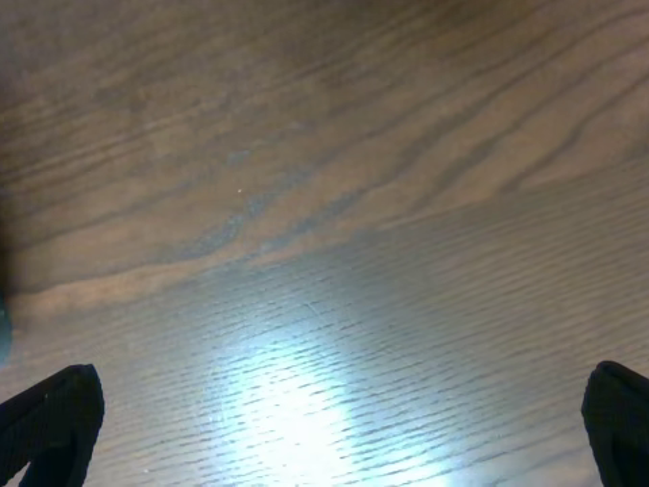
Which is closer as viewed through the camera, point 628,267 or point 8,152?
point 628,267

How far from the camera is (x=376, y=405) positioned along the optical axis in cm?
25.1

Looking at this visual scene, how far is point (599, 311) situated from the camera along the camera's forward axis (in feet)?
0.75

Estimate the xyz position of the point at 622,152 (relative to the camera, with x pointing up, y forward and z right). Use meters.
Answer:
(0.047, 0.216, 0.153)

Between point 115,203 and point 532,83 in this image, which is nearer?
point 532,83

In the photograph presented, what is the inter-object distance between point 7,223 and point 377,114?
216 millimetres

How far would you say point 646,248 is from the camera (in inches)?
8.74

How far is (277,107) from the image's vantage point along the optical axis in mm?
231

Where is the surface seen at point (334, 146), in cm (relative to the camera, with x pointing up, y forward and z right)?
(5.1, 23.1, 0.6)

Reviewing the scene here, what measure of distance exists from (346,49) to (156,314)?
179 mm

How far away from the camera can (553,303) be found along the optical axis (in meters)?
0.23

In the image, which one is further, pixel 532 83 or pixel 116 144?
pixel 116 144

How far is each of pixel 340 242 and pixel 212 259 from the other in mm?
71

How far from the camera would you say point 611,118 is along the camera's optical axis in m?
0.21

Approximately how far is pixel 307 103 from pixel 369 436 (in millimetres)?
190

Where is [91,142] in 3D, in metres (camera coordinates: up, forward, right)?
(0.055, 0.244, -0.126)

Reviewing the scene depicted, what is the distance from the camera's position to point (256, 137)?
0.23 m

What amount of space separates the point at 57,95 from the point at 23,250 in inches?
3.54

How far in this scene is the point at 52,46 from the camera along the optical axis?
0.781 ft

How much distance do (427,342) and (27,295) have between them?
231mm

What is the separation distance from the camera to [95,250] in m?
0.25
